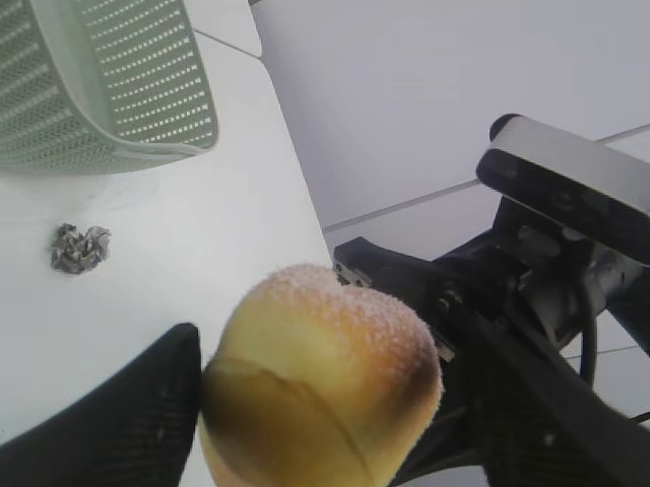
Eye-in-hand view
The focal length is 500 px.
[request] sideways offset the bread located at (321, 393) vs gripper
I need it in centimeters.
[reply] Left 0.3 centimetres.
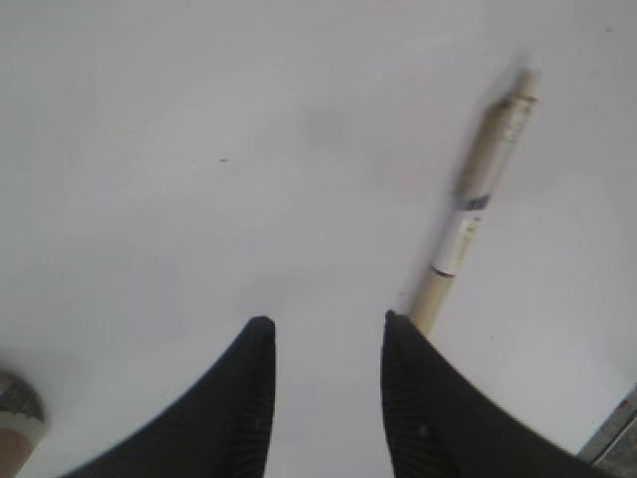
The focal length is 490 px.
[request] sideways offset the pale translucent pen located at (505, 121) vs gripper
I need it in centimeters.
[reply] Right 7.3 centimetres.
